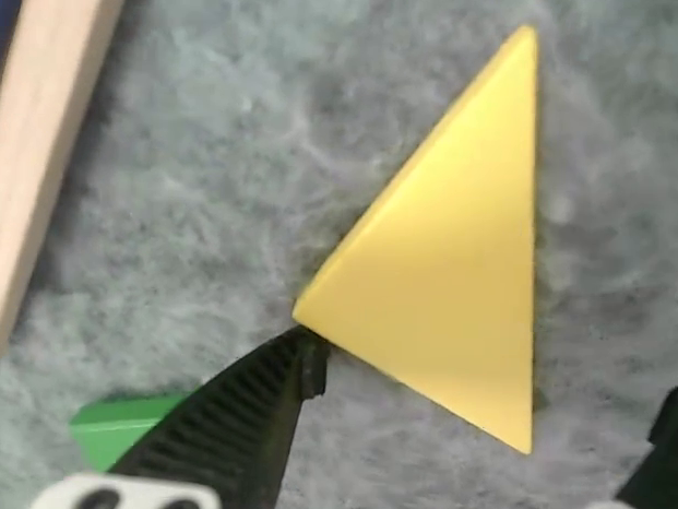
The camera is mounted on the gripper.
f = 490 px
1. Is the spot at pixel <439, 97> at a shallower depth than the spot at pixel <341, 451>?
Yes.
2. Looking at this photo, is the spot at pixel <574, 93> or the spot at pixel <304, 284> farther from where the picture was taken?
spot at pixel <304, 284>
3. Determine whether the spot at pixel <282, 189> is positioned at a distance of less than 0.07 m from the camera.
No.
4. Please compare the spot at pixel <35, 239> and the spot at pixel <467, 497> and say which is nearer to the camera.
spot at pixel <35, 239>
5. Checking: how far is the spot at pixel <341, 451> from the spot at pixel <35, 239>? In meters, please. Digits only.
0.092
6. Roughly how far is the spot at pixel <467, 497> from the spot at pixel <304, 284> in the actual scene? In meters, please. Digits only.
0.084
